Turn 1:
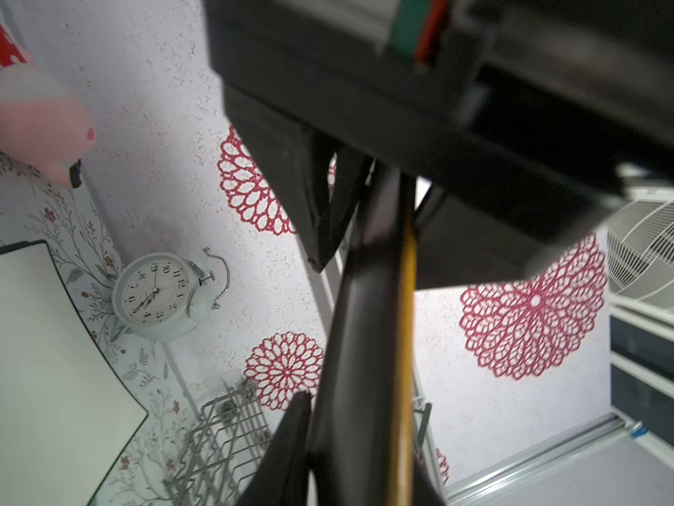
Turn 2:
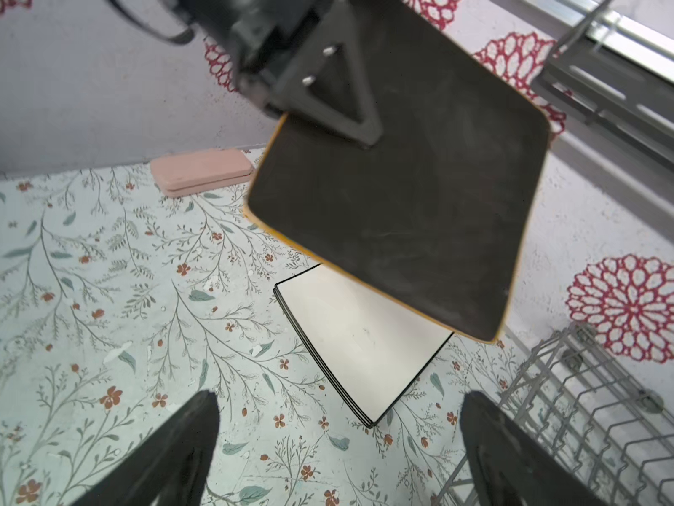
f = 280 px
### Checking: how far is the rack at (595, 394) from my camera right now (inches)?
19.5 inches

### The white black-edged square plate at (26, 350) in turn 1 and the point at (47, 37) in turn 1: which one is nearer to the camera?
the white black-edged square plate at (26, 350) in turn 1

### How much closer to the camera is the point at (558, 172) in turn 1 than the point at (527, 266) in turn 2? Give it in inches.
19.9 inches

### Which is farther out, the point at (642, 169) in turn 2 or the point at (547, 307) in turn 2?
the point at (547, 307) in turn 2

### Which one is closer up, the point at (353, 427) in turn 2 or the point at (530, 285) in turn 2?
the point at (353, 427) in turn 2

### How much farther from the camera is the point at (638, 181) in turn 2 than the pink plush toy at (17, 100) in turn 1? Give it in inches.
5.5 inches

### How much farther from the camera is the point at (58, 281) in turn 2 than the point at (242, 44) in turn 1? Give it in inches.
12.0 inches

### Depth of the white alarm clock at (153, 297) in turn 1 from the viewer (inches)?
15.4 inches

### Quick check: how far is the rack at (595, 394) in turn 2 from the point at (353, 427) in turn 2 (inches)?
17.9 inches

